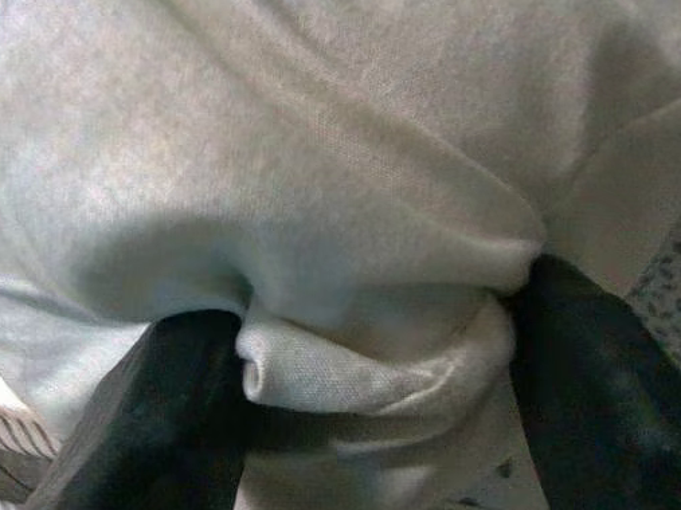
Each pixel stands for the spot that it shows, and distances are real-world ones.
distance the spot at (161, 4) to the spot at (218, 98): 1.3 centimeters.
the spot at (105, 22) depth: 6.0 centimeters.
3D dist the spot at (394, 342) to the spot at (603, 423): 2.7 centimeters.
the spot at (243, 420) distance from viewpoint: 7.5 centimeters.
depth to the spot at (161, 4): 6.1 centimeters.
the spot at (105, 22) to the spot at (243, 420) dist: 5.2 centimeters.
